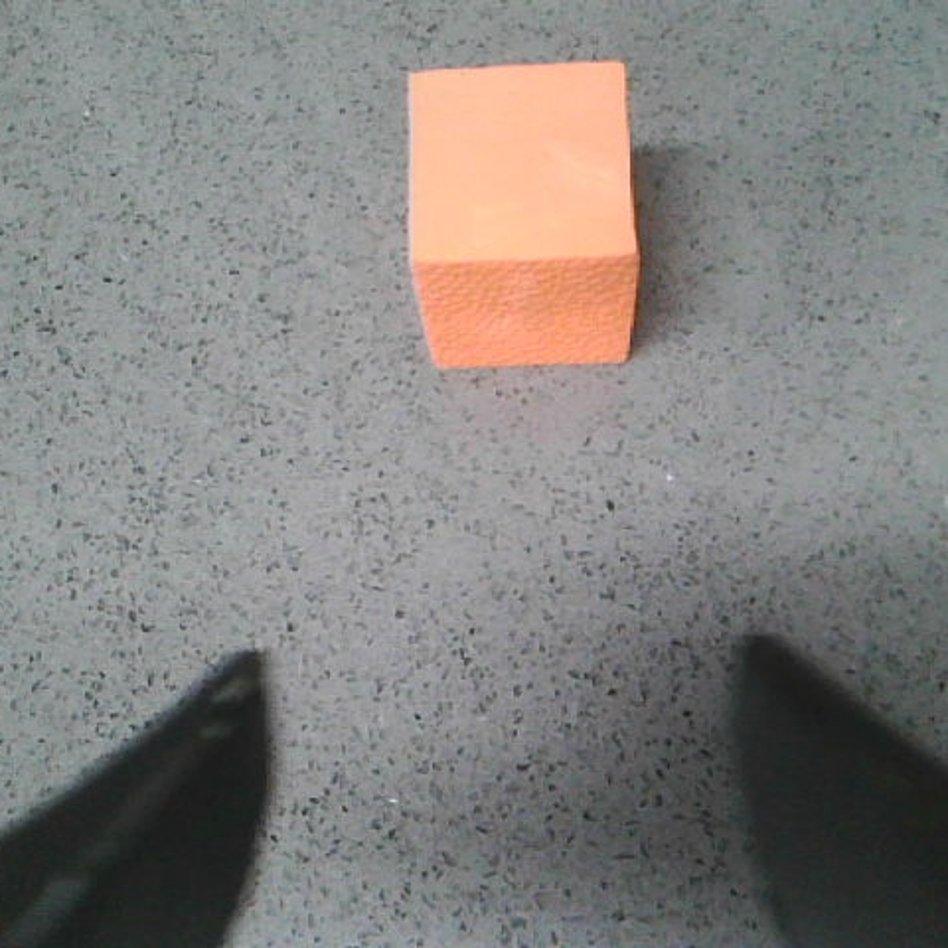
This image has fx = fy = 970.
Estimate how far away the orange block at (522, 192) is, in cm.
27.2
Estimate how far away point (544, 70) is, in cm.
26.9
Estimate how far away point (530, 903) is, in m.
0.243
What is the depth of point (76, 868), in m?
0.071
